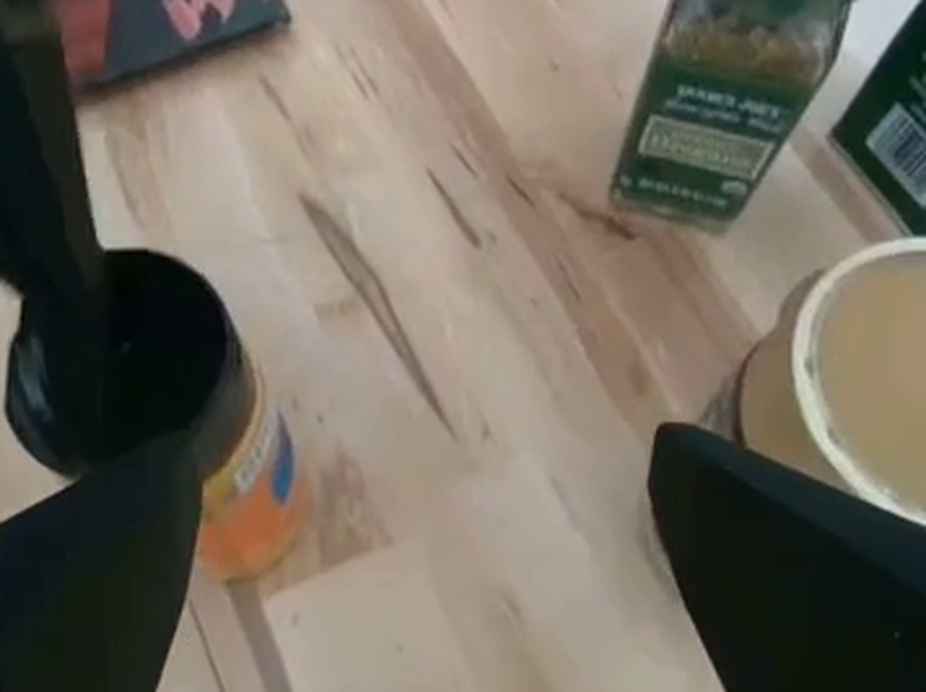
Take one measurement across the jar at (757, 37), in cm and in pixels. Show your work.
Physical size ~ 4.1 cm
Edges: (671, 10), (831, 61)
Apparent size = sqrt((831 - 671)**2 + (61 - 10)**2) = 168 px
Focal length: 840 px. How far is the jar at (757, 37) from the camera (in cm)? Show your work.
Distance from the camera = focal length * physical size / apparent size = 840 * 4.1 / 168 = 20.5 cm
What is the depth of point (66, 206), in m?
0.115
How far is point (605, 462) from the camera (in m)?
0.248
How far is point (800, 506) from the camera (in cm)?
7.9
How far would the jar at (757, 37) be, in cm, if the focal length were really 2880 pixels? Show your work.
Distance from the camera = focal length * physical size / apparent size = 2880 * 4.1 / 168 = 70.3 cm
